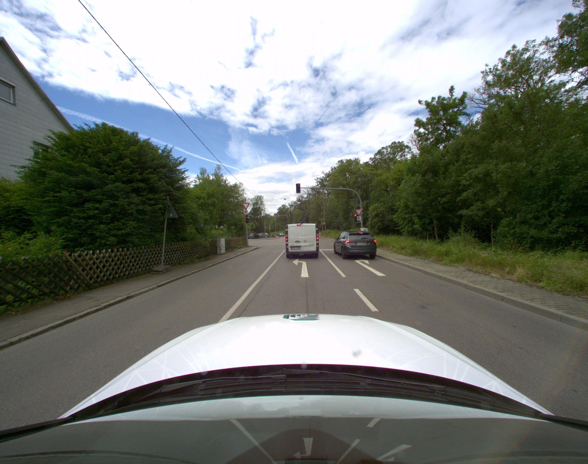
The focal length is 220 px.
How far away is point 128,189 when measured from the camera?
7.43 metres

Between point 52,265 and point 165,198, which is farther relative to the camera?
point 165,198

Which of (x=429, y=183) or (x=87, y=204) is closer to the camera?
(x=87, y=204)

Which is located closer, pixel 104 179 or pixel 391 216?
pixel 104 179

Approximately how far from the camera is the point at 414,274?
7.29 m

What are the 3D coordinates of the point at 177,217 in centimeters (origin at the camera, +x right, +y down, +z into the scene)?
(-485, -53, 884)

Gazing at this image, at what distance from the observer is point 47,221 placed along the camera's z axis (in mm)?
6798

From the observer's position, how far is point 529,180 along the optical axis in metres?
9.97

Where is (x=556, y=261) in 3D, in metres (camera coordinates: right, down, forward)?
(7.25, 0.84, 6.17)

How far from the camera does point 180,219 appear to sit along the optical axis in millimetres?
10215

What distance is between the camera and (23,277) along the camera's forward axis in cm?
463

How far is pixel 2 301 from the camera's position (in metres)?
4.31

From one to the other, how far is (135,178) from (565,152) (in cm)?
1652

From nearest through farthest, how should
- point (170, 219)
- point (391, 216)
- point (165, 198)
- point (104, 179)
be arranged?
1. point (104, 179)
2. point (165, 198)
3. point (170, 219)
4. point (391, 216)

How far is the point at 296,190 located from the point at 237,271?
15.3 meters

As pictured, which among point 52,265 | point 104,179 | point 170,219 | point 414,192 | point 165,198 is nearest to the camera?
point 52,265

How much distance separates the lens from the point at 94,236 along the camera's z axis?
275 inches

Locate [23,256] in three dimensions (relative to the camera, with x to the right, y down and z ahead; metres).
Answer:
(-6.90, 0.65, 5.53)

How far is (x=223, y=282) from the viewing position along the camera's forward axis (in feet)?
21.9

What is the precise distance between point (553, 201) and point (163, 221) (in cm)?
1611

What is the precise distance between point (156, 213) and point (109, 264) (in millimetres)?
2300

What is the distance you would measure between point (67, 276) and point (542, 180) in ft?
56.1

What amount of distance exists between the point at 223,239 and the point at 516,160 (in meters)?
17.0
